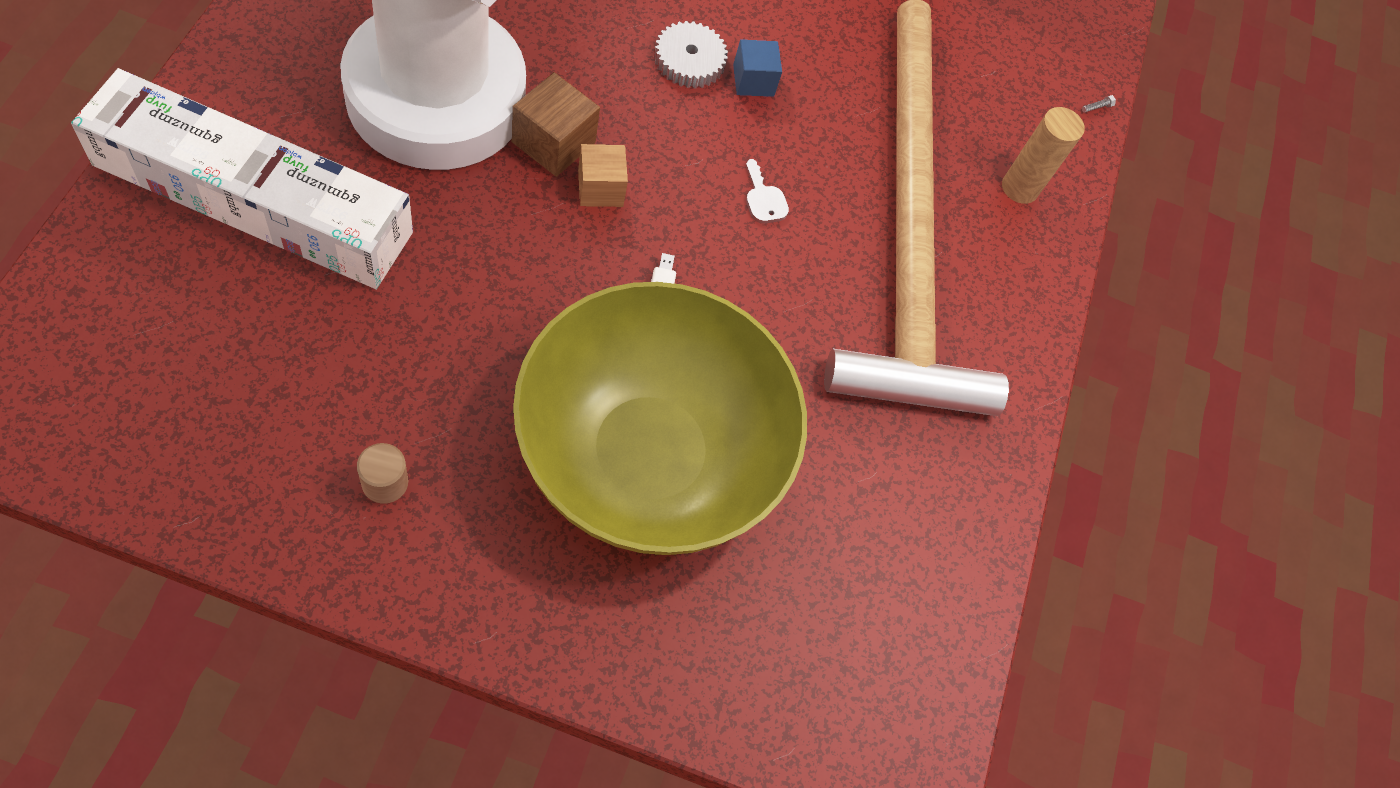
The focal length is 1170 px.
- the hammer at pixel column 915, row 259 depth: 0.754 m
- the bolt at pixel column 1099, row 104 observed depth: 0.864 m
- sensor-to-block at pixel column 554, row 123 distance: 0.736 m
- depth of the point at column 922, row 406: 0.737 m
